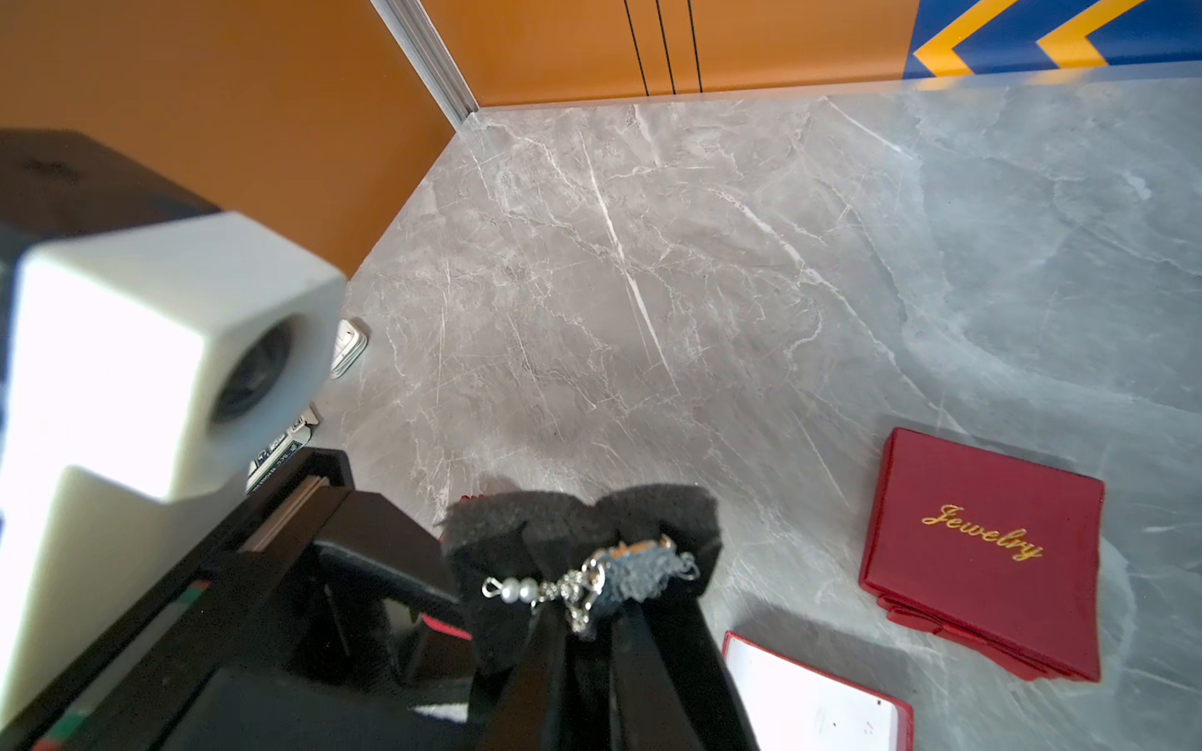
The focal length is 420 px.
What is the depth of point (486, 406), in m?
0.391
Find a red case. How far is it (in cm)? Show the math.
Location: (941, 572)
Edges: (970, 647), (1019, 460)
Span in the image = sqrt((1019 - 970)^2 + (647 - 460)^2) = 193 px
Actual span ≈ 9.1 cm
Depth = focal length * actual span / span in the image = 420 * 9.1 / 193 = 19.8 cm
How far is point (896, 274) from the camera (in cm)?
30.5
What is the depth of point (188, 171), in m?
0.465
